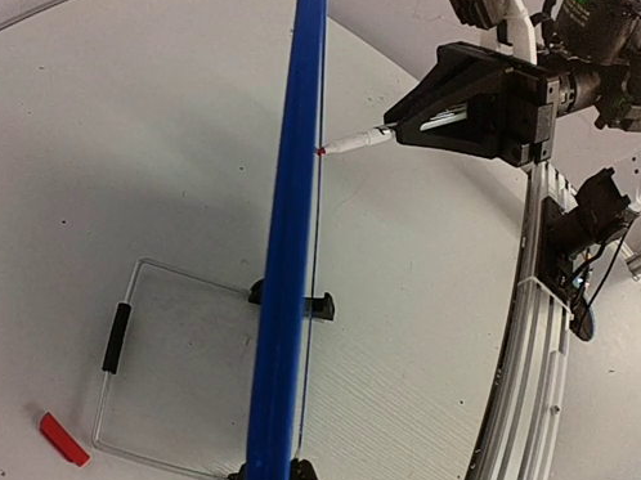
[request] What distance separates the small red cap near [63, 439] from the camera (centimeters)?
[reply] 23.6 cm
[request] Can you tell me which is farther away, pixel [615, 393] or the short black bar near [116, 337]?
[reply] pixel [615, 393]
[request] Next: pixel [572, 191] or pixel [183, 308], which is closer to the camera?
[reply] pixel [183, 308]
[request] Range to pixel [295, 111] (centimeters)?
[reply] 7.2 cm
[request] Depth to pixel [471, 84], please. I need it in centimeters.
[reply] 25.4 cm
